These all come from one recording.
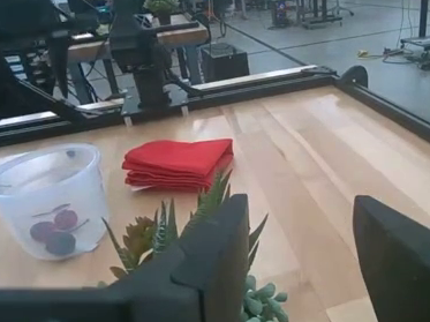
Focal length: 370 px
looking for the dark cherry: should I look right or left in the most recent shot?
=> left
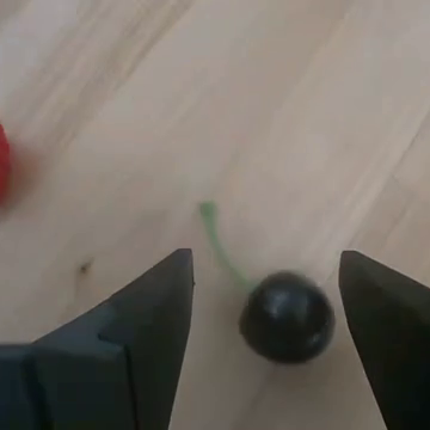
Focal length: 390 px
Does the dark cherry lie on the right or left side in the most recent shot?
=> right
